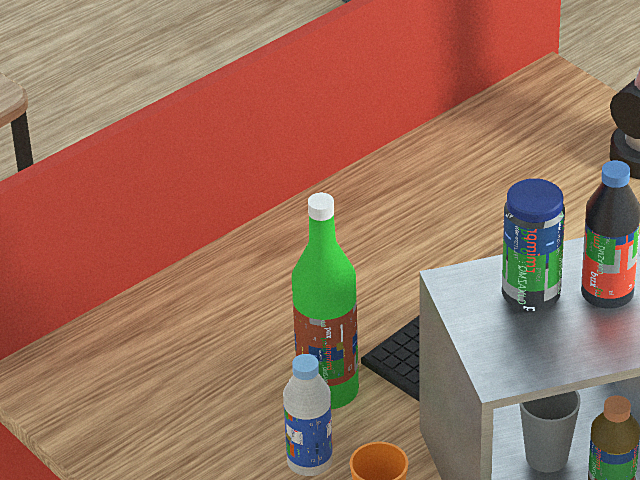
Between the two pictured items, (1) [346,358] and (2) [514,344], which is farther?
(1) [346,358]

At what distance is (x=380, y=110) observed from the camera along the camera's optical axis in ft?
10.385

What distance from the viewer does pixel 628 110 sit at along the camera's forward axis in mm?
3082

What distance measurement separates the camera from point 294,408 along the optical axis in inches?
105.35

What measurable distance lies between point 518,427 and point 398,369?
173 mm

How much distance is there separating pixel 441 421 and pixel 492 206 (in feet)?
1.675

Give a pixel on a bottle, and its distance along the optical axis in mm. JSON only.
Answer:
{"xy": [614, 442], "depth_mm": 2628}

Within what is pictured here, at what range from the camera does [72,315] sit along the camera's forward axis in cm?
295.7

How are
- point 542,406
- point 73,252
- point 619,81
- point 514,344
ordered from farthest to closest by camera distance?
point 619,81
point 73,252
point 542,406
point 514,344

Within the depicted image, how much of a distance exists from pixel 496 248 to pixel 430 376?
15.87 inches

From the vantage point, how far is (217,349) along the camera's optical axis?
2913 millimetres

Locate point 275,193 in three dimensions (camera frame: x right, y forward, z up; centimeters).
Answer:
(-6.0, 310.5, 6.2)

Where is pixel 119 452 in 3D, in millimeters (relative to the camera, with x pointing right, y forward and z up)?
(-241, 2783, -255)

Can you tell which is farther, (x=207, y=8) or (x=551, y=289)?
(x=207, y=8)

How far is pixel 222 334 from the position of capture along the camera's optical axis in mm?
2933

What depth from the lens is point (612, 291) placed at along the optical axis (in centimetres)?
255.5

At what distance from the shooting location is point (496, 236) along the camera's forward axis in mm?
3060

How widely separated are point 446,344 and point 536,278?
127 millimetres
